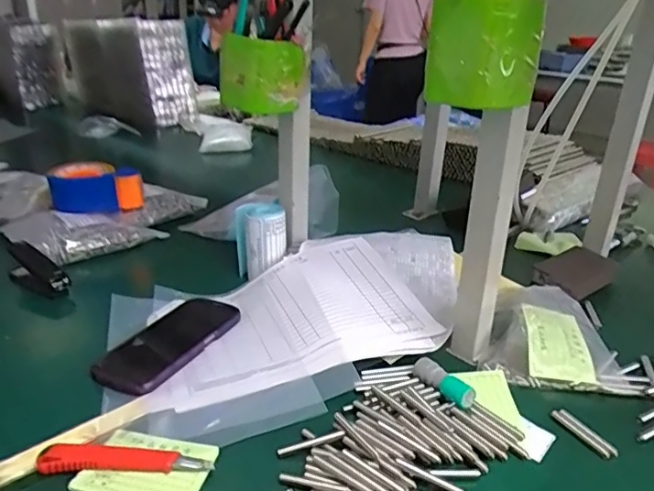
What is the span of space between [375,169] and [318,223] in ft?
1.949

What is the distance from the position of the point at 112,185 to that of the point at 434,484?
68.9 centimetres

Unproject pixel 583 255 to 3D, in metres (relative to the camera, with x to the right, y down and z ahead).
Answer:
(0.377, 0.014, 0.794)

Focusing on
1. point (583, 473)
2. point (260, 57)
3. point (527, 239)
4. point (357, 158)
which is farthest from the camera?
point (357, 158)

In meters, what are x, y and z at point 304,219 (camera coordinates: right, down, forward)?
(-0.033, -0.038, 0.788)

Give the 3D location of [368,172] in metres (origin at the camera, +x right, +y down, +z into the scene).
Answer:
(0.110, -0.192, 1.429)

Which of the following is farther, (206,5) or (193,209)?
(206,5)

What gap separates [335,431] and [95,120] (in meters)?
1.438

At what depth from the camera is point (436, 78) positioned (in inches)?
17.42

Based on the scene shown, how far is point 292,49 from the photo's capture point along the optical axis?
626 mm

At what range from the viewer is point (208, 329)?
611mm

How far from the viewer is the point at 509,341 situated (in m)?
0.578

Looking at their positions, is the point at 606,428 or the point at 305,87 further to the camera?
the point at 305,87

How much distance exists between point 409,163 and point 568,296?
26.06 inches

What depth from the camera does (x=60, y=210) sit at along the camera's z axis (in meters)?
0.904

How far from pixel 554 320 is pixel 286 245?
1.157ft

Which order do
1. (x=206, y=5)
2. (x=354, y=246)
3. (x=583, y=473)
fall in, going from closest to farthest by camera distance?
(x=583, y=473) → (x=354, y=246) → (x=206, y=5)

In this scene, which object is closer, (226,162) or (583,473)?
(583,473)

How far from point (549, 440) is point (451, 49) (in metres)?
0.353

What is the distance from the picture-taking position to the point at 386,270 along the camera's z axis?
27.97 inches

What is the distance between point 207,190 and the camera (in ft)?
4.741

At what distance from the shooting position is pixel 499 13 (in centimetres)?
39.0

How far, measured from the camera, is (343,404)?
1.674ft
